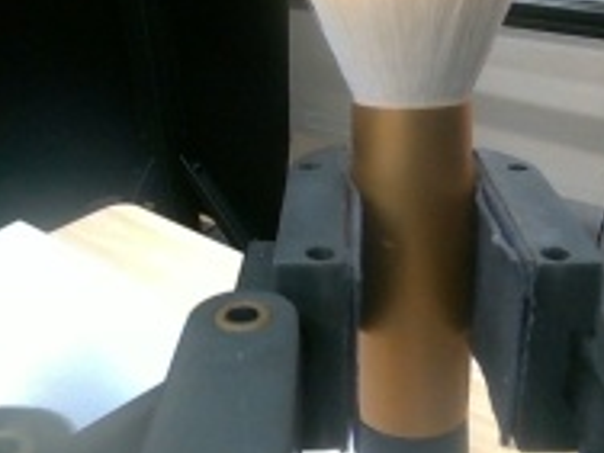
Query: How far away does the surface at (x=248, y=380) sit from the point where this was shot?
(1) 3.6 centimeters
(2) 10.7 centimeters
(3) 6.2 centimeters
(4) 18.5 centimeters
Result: 3
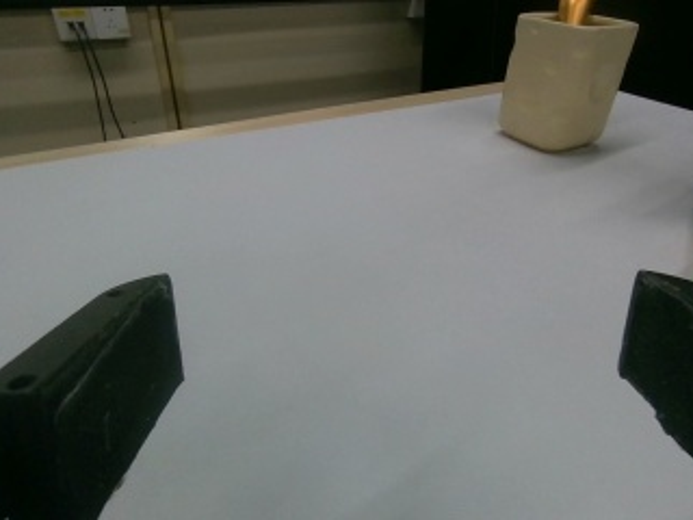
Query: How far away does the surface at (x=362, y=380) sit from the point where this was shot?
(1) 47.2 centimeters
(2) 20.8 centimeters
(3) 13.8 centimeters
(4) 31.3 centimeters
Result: 2
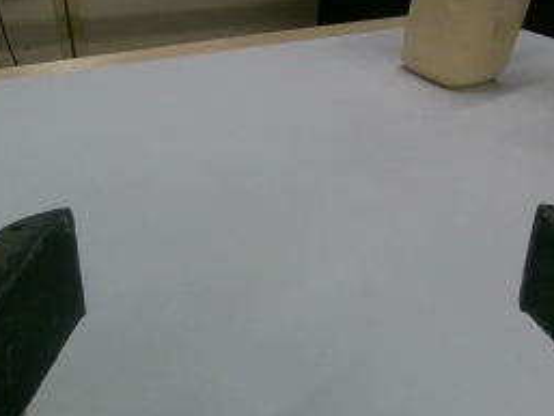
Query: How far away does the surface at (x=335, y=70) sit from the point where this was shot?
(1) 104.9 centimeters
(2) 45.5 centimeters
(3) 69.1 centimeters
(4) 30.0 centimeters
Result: 2
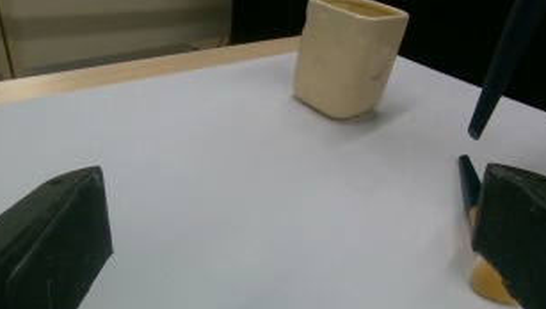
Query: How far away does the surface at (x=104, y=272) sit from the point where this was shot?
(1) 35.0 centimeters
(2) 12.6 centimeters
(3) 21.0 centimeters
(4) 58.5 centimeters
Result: 3
